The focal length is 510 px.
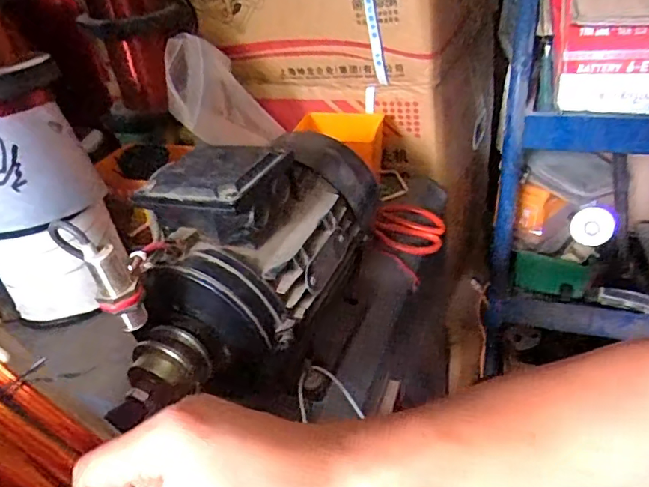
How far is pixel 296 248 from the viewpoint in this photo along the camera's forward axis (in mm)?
386

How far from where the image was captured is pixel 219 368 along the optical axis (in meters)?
0.369

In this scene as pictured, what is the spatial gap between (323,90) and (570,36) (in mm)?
300

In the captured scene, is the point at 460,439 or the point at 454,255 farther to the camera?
the point at 454,255

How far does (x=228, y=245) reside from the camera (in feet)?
1.192

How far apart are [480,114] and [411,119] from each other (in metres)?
0.152

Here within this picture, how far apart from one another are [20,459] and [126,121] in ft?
1.760

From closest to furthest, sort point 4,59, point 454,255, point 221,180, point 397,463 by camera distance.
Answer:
point 397,463 < point 221,180 < point 4,59 < point 454,255

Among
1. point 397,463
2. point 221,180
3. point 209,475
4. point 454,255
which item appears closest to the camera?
point 209,475

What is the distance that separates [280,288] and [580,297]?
0.563m

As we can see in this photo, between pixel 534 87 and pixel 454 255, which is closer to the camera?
pixel 534 87

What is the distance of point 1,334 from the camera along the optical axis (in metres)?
0.285

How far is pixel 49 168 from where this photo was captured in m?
0.463

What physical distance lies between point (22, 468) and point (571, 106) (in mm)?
593

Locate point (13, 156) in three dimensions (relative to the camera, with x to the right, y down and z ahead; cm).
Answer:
(-26.6, -7.4, 44.1)

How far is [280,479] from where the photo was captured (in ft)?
0.689

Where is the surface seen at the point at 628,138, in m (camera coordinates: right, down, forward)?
(0.340, -0.117, 0.562)

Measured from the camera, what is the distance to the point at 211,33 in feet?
2.207

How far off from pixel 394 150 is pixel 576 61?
24.0 centimetres

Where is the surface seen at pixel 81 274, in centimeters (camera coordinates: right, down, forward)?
(-25.3, 3.2, 53.5)

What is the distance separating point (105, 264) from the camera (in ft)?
0.976

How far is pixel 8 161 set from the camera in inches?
17.31

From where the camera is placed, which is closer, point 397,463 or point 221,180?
point 397,463
